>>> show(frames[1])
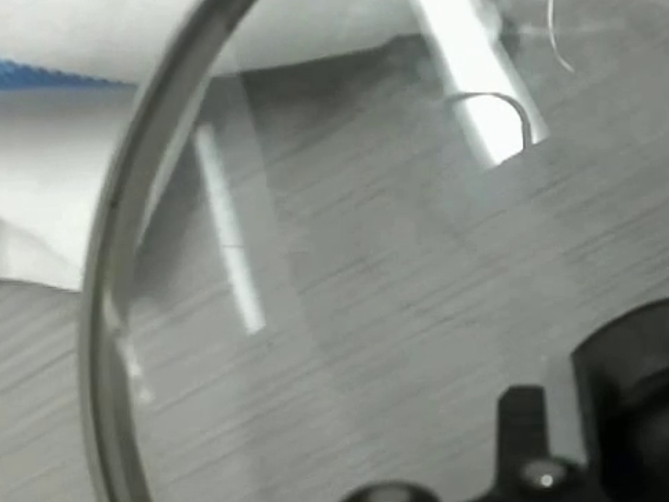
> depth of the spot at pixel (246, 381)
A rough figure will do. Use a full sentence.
The picture puts the spot at pixel (246, 381) at a depth of 27 centimetres.
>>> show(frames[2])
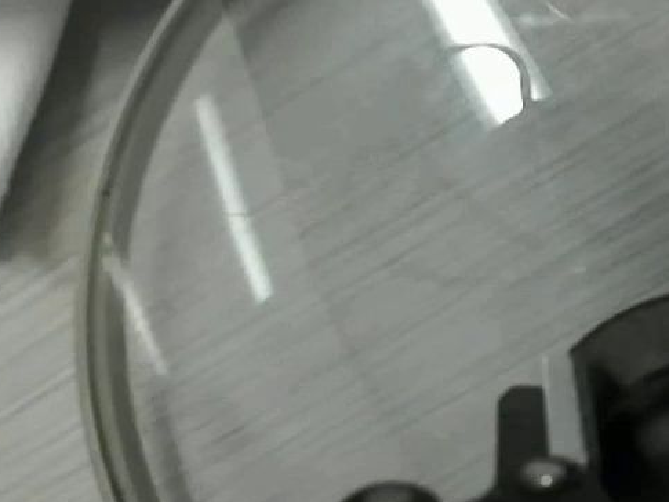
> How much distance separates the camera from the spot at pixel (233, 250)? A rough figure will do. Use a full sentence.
The camera sees the spot at pixel (233, 250) at a depth of 23 centimetres.
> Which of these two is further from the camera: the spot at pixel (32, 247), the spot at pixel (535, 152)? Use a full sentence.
From the camera's viewpoint, the farther of the spot at pixel (32, 247) and the spot at pixel (535, 152) is the spot at pixel (32, 247).
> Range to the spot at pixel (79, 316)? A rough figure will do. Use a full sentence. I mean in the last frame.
The estimated depth of the spot at pixel (79, 316) from the camera is 22 centimetres.
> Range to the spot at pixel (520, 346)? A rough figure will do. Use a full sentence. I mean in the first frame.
The camera is separated from the spot at pixel (520, 346) by 25 centimetres.
